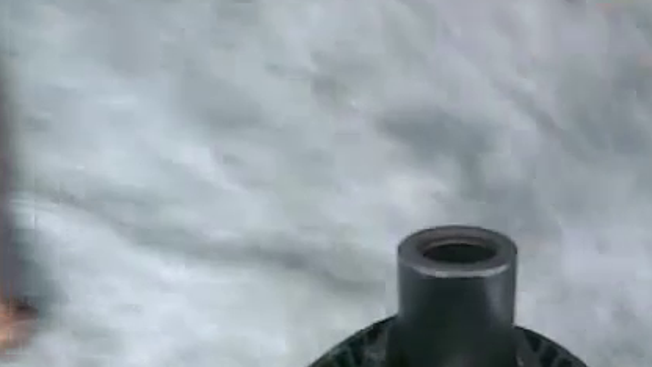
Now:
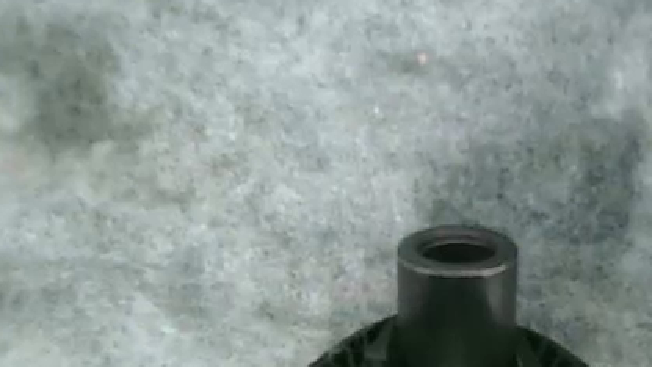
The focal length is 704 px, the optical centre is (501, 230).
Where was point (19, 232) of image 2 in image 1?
[376, 245]
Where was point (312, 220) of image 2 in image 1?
[581, 282]
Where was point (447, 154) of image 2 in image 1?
out of view
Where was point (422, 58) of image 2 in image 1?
out of view
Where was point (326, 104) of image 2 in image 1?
[615, 207]
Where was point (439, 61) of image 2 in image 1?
out of view
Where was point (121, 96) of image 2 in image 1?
[477, 170]
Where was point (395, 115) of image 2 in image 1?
out of view
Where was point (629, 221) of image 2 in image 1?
out of view
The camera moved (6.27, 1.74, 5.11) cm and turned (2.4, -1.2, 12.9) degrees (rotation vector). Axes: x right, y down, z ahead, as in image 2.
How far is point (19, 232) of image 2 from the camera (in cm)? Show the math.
In image 1: (376, 245)
Lens distortion: small
Without the rotation = (376, 245) rotated by (-2.4, 1.2, -12.9) degrees = (401, 300)
Shift in x = 401 − 19 = 382 px
Pixels from centre = 401 − 501 = -100 px
Depth = (focal length × move right − pixels from centre × move ahead) / shift = (704 × 6.27 − (-100) × 5.11) / 382 = (4414.08 − (-511)) / 382 = 4925.08 / 382 = 12.9 cm
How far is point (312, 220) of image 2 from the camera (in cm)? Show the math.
In image 1: (581, 282)
Lens distortion: small
Without the rotation = (581, 282) rotated by (-2.4, 1.2, -12.9) degrees = (609, 291)
Shift in x = 609 − 312 = 297 px
Pixels from centre = 609 − 501 = 108 px
Depth = (focal length × move right − pixels from centre × move ahead) / shift = (704 × 6.27 − 108 × 5.11) / 297 = (4414.08 − 551.88) / 297 = 3862.2 / 297 = 13.0 cm
